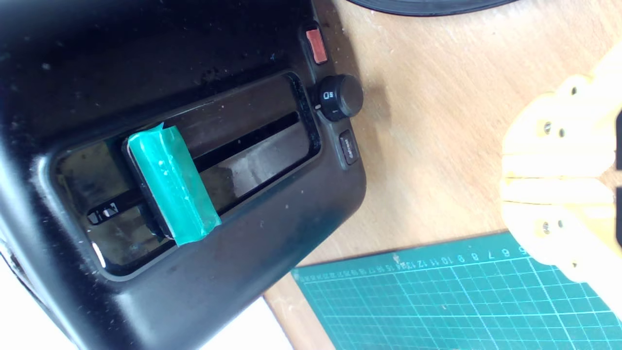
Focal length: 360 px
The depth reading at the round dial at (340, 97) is 10.4in.
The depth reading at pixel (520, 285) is 11.5in.
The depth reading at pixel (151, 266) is 7.2in.
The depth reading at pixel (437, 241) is 13.1in.
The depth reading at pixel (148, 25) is 7.4in.
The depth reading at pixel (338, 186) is 11.2in.
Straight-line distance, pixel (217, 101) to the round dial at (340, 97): 3.7in.
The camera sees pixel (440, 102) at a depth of 10.8in.
